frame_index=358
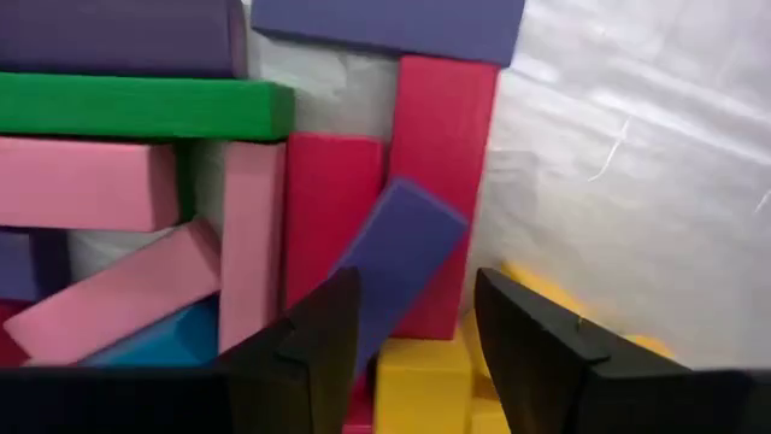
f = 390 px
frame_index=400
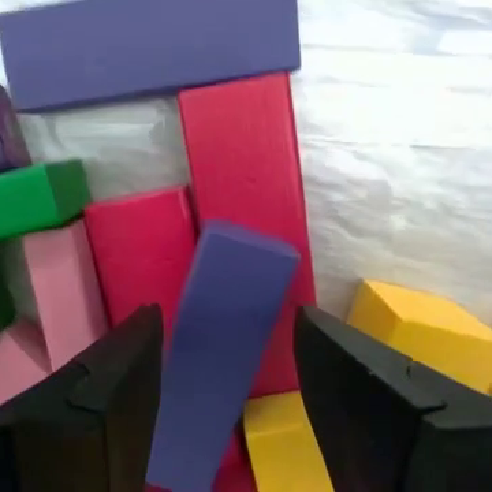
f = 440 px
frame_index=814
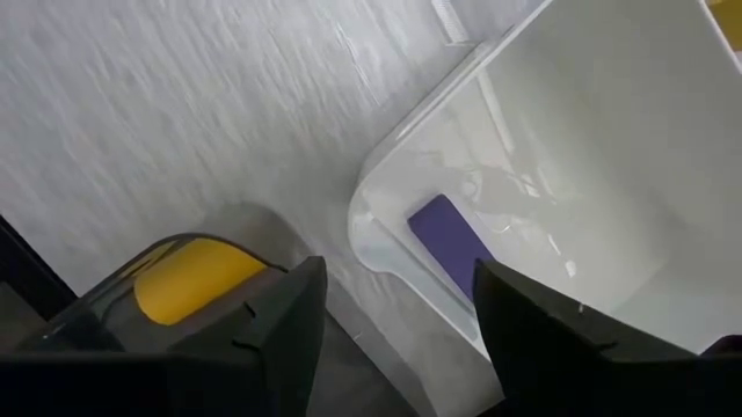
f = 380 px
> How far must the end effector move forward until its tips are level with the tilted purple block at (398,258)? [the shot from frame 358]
11 millimetres
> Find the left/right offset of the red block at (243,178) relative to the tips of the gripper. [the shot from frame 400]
right by 3 millimetres
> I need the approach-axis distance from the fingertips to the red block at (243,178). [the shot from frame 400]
23 millimetres
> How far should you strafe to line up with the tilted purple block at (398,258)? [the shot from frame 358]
left by 6 millimetres
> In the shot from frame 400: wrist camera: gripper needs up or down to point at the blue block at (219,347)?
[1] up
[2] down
2
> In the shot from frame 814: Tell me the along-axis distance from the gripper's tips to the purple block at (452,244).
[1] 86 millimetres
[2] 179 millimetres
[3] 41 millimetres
1
